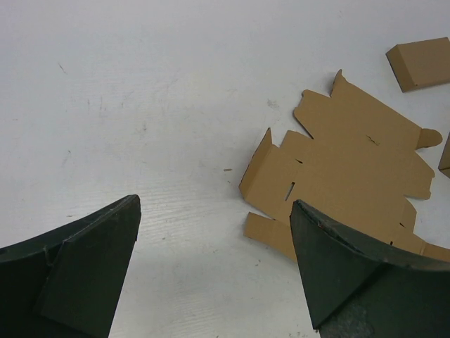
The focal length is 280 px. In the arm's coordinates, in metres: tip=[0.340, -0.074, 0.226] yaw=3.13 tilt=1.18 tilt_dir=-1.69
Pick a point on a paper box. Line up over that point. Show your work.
Paper box: at (351, 162)
Where the gripper would land: (180, 231)
Offset right in the picture ≈ 0.264 m
Offset up in the picture ≈ 0.114 m
Picture right, in the arm's axes = (cos(yaw), sin(yaw)) = (cos(3.13), sin(3.13)) = (-1.000, 0.012)
Picture up, in the arm's axes = (-sin(yaw), cos(yaw)) = (-0.012, -1.000)
Move = offset right × picture right + offset up × picture up = 0.264 × (-1.000, 0.012) + 0.114 × (-0.012, -1.000) = (-0.265, -0.111) m
New position = tip + move = (0.340, -0.074) + (-0.265, -0.111) = (0.075, -0.185) m
Distance to move = √((-0.265)² + (-0.111)²) = 0.287 m
Lined up before the move (within 0.02 m)? 0.287 ≥ 0.02, so no
